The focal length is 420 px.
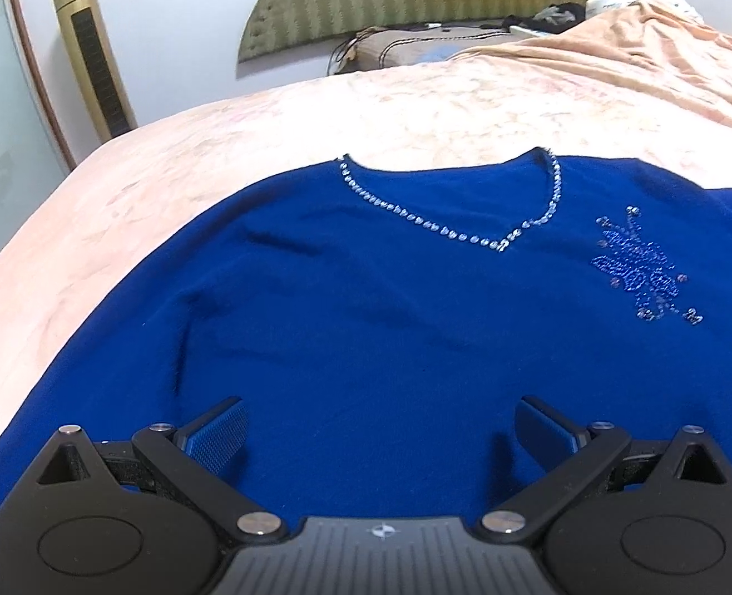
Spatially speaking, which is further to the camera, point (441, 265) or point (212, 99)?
point (212, 99)

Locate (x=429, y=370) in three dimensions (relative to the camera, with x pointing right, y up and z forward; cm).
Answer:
(3.1, -3.5, 19.7)

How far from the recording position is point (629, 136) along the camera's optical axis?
0.361 meters

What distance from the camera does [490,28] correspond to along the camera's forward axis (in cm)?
116.0

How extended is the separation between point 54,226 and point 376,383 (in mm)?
479

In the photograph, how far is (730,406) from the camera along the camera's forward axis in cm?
14.5

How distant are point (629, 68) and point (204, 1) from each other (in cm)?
127.2

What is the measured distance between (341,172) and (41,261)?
13.66 inches

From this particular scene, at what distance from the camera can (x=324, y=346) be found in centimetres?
21.7

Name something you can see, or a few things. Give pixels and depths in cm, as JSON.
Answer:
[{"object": "sparkling flower motif", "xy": [638, 265], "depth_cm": 22.6}, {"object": "beaded V-neckline", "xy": [459, 235], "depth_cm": 27.2}, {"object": "pale pink bedspread", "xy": [221, 153], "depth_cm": 46.0}, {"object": "golden tower fan", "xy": [93, 53], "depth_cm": 85.7}]

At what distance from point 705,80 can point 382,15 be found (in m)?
1.128

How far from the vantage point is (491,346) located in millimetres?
202

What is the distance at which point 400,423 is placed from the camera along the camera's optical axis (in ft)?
0.587

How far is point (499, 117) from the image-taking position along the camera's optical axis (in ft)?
1.394

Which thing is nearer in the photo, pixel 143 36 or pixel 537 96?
pixel 537 96

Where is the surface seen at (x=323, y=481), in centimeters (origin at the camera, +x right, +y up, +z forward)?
(-1.8, -7.7, 16.2)

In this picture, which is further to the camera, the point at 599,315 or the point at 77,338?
the point at 77,338

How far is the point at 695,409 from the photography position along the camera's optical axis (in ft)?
0.494
